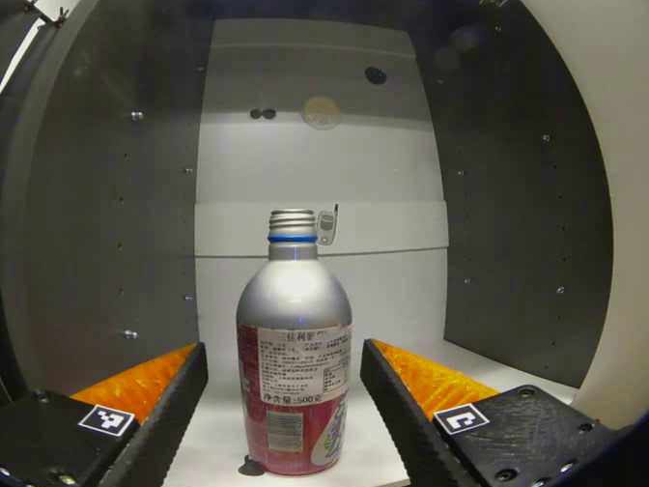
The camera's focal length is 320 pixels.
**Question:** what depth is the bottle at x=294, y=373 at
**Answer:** 13.2 centimetres.

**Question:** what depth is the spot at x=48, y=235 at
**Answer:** 8.9 centimetres.

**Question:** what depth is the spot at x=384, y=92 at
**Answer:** 40.4 centimetres.

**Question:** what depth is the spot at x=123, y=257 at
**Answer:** 15.9 centimetres.

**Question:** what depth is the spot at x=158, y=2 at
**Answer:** 14.5 centimetres.

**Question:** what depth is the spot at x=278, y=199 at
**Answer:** 36.0 centimetres.

